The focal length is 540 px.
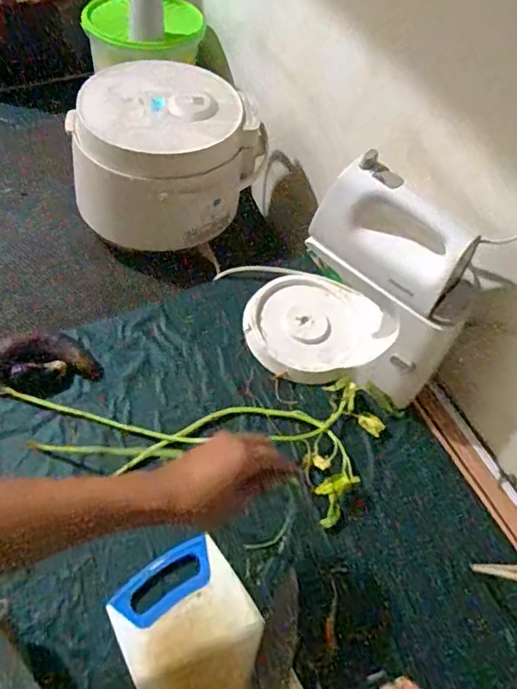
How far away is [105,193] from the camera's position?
2.810 feet

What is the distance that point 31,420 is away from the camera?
727 mm

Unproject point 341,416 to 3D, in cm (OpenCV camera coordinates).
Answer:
(11.1, 9.4, 77.9)

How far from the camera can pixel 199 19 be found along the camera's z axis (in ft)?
3.414

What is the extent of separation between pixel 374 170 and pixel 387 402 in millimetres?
338

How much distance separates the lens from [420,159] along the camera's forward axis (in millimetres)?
719

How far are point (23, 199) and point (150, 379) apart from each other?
46.2 cm

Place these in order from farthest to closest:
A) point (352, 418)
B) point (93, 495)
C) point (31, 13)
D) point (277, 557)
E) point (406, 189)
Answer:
point (31, 13) > point (352, 418) > point (277, 557) > point (406, 189) > point (93, 495)

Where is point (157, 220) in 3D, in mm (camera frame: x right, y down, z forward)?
(-175, -217, 903)

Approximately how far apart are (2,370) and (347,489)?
0.489 metres

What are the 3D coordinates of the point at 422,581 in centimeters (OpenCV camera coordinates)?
(18.7, 26.8, 70.2)

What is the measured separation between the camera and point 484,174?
67.0cm

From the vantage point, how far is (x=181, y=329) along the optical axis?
832mm

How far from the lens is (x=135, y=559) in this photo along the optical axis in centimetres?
67.3

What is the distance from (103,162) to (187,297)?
0.256 meters

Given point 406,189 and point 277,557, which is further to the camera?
point 277,557

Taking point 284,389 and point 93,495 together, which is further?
point 284,389

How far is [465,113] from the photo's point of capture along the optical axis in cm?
66.2

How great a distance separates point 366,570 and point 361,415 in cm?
19.1

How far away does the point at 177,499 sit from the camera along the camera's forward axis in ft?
1.666

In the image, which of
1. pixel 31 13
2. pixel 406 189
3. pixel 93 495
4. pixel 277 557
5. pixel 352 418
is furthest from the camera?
pixel 31 13

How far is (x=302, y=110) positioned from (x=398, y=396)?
51.8 cm

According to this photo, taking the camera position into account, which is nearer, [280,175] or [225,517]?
[225,517]
